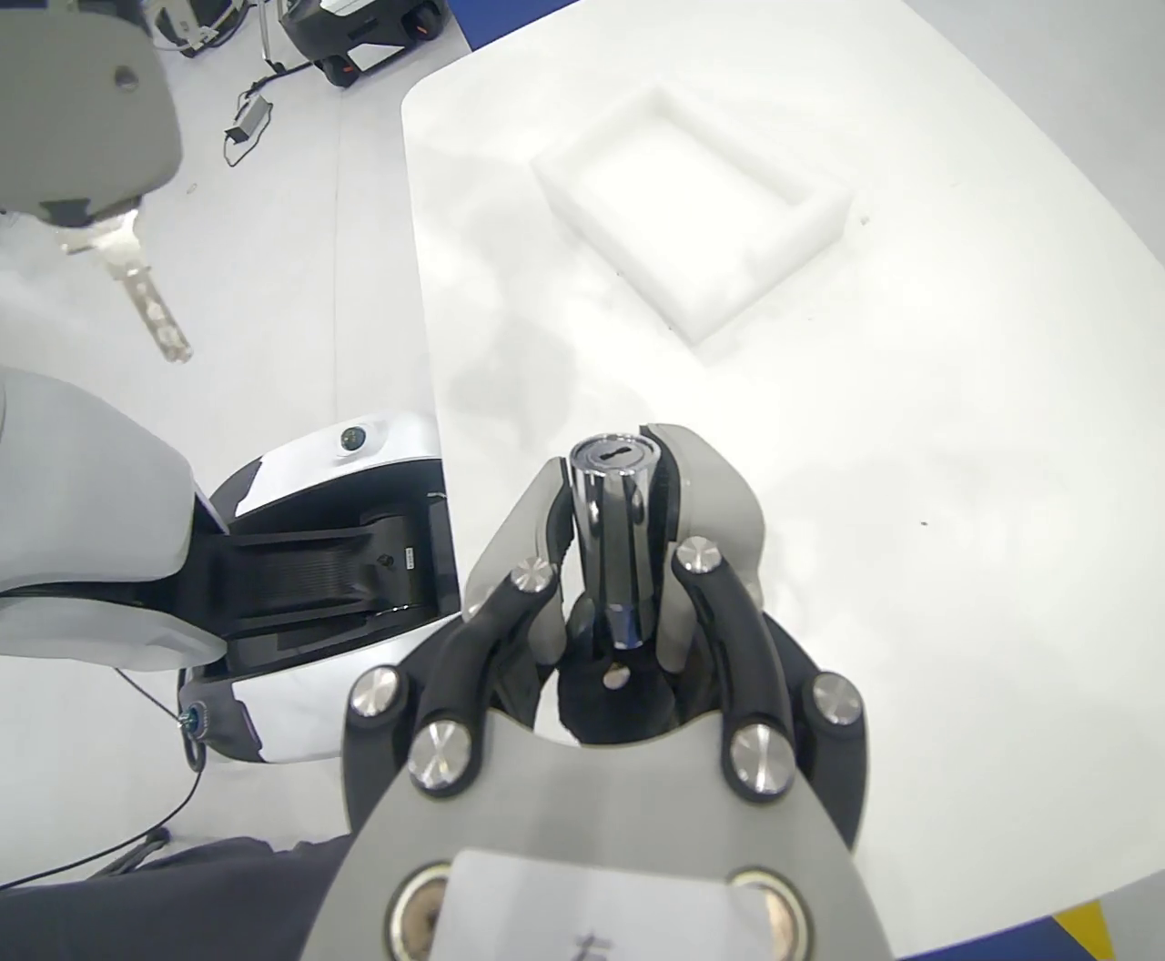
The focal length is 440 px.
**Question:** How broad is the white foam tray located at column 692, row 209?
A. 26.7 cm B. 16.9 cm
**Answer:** B

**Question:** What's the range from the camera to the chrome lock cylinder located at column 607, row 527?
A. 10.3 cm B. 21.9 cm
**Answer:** A

